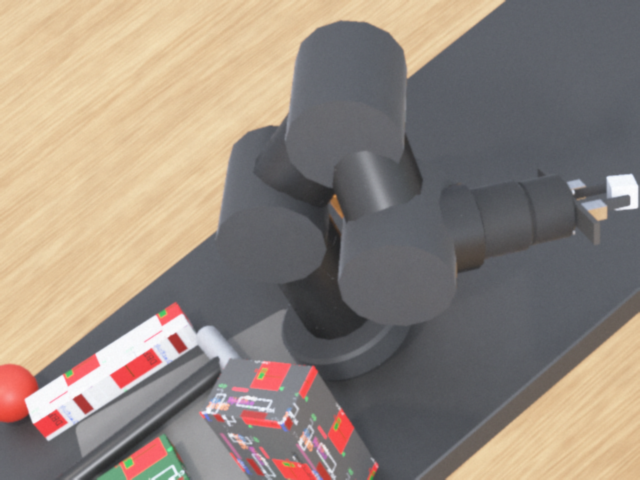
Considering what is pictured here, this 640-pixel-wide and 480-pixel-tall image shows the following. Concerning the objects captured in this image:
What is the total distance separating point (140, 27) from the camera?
11.747 ft

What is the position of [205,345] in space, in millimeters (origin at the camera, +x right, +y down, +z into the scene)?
(-126, 116, 1686)

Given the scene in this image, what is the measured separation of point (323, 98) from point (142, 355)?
0.48 m

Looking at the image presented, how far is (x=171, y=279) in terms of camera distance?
183.0 centimetres

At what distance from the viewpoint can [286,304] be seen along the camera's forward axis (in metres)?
1.72

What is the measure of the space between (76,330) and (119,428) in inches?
48.67

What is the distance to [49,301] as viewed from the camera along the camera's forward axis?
9.828 ft

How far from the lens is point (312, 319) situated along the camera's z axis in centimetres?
157.8

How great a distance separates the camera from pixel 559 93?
5.817 ft

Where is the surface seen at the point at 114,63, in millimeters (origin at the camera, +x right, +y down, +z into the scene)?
(-473, -406, 3517)

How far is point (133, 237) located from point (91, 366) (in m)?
1.31

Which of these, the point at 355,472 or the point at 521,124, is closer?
the point at 355,472

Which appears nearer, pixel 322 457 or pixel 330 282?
pixel 322 457

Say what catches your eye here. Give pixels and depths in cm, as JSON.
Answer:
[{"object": "block", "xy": [623, 188], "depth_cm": 145.9}, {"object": "hammer", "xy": [157, 409], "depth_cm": 164.6}]

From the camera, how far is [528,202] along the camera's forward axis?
1.42 metres

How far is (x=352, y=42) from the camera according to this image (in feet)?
4.59

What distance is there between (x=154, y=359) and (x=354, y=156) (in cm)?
45.0

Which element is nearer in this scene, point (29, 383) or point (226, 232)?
point (226, 232)
